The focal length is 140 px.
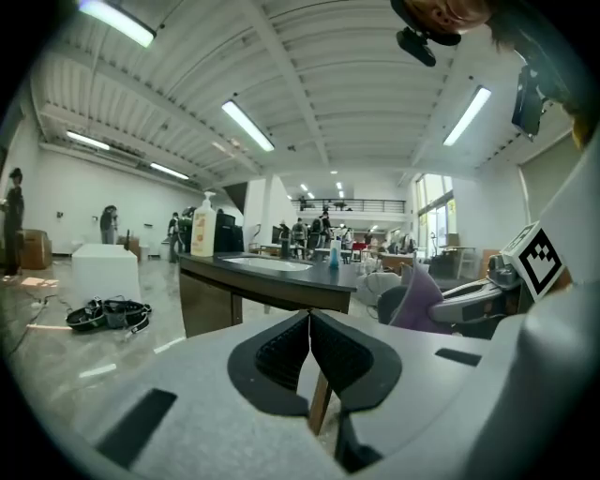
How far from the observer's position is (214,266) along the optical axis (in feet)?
1.558

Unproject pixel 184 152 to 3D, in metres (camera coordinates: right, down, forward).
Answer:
(-3.139, -2.230, 2.634)

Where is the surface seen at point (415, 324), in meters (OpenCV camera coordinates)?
(0.151, 0.119, 0.151)

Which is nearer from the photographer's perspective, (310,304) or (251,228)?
(310,304)

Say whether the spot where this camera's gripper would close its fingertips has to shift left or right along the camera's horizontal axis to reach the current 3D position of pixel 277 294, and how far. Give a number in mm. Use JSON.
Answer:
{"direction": "left", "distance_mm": 94}

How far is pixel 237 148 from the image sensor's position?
9.160 feet

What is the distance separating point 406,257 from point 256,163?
4.125 meters

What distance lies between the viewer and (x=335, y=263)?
0.637m

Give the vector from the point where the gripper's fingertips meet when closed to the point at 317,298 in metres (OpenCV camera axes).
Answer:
(0.020, 0.103, 0.245)

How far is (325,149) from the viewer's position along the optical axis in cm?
275.8

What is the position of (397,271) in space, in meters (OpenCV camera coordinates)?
(1.551, 0.557, 2.176)

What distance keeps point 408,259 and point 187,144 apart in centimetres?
526.8

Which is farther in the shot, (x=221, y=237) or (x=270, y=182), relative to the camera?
(x=270, y=182)

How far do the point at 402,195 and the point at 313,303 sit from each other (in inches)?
206.13

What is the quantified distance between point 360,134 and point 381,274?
2.438 m

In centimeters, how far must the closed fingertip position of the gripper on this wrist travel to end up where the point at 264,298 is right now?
37.0

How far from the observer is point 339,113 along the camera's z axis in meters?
1.788

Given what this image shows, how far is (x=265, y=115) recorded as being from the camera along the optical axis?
74.13 inches

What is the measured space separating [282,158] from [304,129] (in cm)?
115.0

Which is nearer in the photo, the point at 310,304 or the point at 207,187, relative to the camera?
the point at 310,304

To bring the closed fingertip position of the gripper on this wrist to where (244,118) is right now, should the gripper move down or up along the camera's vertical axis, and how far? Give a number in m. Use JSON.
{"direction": "up", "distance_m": 1.802}

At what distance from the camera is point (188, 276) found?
53.8 centimetres

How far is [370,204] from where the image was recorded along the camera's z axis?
4.558 meters

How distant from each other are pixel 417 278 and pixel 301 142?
3170 mm

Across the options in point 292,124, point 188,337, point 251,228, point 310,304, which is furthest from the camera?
point 251,228

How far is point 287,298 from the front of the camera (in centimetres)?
38.0

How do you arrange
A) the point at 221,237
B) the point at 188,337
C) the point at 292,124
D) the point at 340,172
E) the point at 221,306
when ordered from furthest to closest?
the point at 340,172 → the point at 292,124 → the point at 221,237 → the point at 188,337 → the point at 221,306
